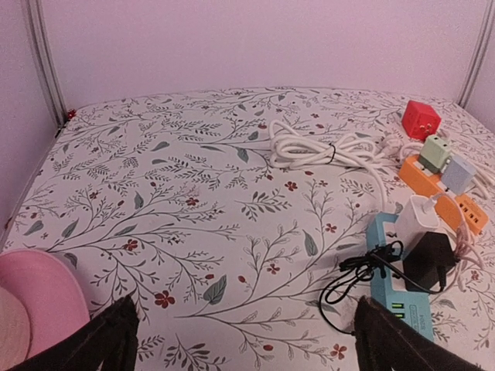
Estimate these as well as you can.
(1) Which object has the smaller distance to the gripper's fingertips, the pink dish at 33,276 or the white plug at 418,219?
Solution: white plug
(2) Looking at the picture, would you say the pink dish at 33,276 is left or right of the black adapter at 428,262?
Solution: left
